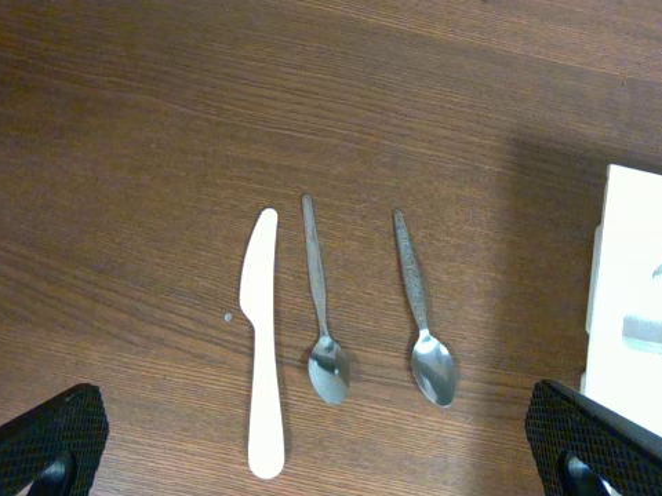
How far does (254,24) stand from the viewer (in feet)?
1.124

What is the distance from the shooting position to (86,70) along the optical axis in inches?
12.82

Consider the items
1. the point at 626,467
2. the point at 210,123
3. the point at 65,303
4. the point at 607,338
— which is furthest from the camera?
the point at 210,123

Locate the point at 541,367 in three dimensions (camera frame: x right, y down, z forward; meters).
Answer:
(0.143, 0.081, 0.307)

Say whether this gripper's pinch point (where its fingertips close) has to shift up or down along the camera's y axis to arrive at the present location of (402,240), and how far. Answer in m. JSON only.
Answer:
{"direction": "up", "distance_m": 0.039}

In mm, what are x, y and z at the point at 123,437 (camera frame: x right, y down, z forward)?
(-132, 121, 279)

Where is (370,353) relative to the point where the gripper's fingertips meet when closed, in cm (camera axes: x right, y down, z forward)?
(2.9, 3.7, 20.5)

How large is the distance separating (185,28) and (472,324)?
30.5 centimetres

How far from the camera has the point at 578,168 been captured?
0.337m

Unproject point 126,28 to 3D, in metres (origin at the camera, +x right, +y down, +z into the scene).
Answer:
(-0.156, -0.167, 0.335)

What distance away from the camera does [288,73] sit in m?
0.336

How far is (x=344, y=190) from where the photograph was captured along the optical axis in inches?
12.65

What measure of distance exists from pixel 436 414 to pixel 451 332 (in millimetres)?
54

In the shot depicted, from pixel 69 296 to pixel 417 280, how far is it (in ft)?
0.772

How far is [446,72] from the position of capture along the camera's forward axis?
34.6cm

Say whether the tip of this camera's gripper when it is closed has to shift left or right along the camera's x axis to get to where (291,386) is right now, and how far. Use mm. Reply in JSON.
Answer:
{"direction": "left", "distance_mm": 23}

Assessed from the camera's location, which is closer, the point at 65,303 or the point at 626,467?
the point at 626,467

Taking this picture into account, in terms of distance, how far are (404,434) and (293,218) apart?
0.163 metres

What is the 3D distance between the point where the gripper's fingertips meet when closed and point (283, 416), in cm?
21.0

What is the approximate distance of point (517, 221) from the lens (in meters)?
0.326

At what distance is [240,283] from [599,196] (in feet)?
0.883

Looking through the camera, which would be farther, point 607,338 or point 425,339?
point 425,339

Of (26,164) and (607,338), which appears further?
(26,164)

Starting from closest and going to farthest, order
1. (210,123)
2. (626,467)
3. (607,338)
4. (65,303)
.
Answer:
(626,467)
(607,338)
(65,303)
(210,123)

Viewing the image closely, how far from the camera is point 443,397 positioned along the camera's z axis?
295 mm

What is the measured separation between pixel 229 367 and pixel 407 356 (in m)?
0.119

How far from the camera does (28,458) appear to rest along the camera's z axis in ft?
0.229
